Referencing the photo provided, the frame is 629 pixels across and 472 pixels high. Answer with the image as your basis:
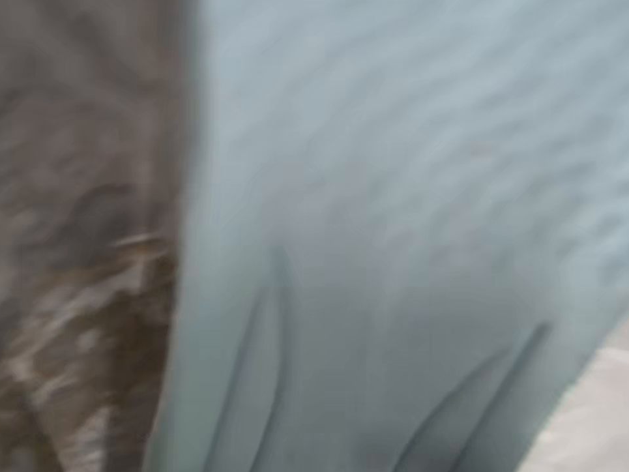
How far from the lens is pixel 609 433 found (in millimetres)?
95

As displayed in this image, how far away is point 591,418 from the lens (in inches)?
3.69

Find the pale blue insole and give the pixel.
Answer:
(403, 128)

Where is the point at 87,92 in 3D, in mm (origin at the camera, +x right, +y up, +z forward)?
(-37, 21, 68)

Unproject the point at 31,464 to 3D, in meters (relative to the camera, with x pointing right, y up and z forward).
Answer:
(-0.065, -0.048, 0.089)

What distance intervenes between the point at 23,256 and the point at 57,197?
1.3 cm

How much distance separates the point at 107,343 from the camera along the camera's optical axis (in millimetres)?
81

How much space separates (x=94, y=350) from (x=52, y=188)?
0.100ft

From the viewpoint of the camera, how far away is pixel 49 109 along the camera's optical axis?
6.8 centimetres

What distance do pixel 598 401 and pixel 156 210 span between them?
93 millimetres

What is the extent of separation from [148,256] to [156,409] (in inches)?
1.27

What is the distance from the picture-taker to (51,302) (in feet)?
0.26

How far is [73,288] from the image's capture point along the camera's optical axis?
0.254 ft

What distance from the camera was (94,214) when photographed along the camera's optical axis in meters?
0.07

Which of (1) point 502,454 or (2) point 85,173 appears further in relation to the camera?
(1) point 502,454

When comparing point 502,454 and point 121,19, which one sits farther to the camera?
point 502,454

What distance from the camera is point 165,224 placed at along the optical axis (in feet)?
0.25
